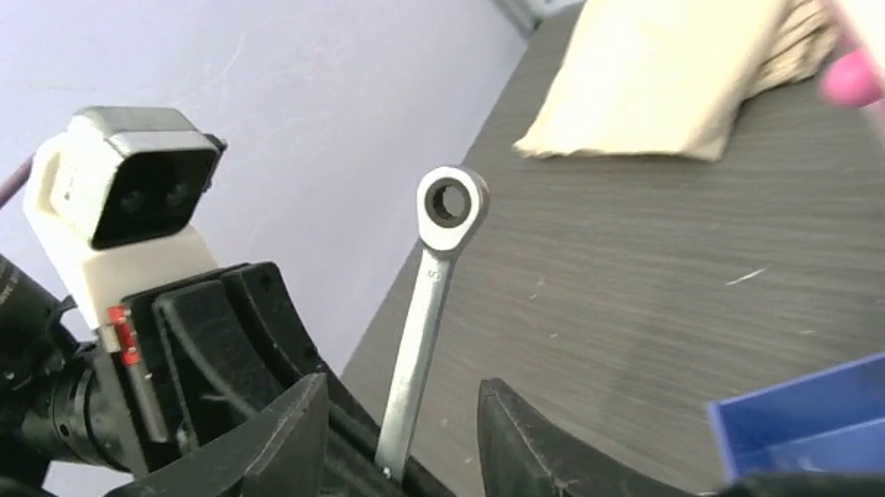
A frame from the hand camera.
- left or right to line up w/ the silver spanner near column 443, row 227? Format: JSON
- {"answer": "right"}
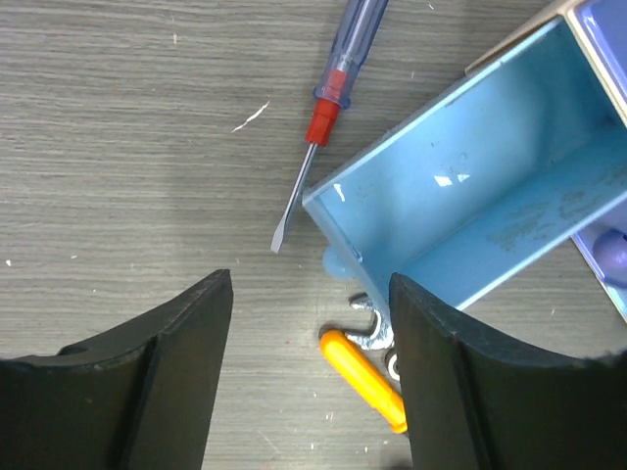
- left or right to line up w/ the purple-blue drawer near column 602, row 17? Format: JSON
- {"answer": "right"}
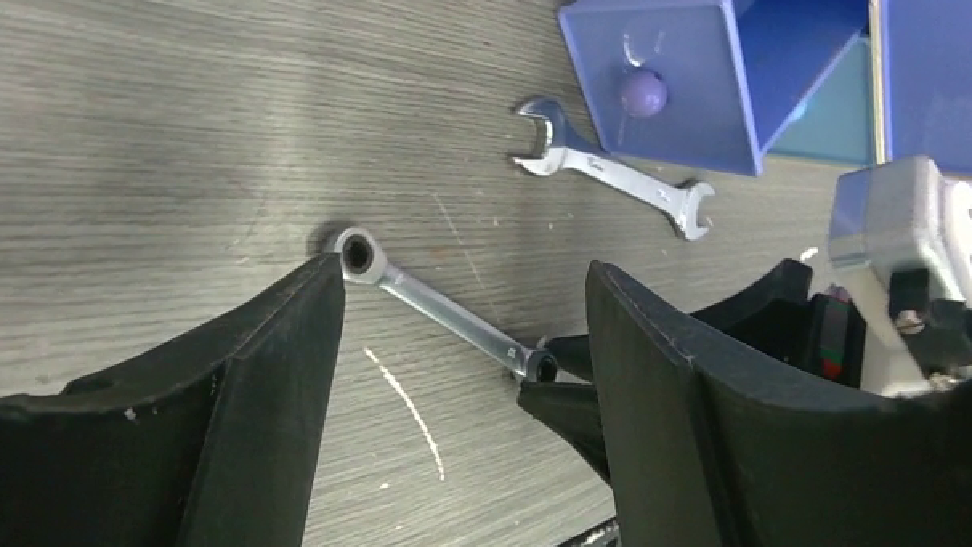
- left or right to line up w/ the blue drawer knob near column 643, row 92? Format: JSON
- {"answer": "right"}
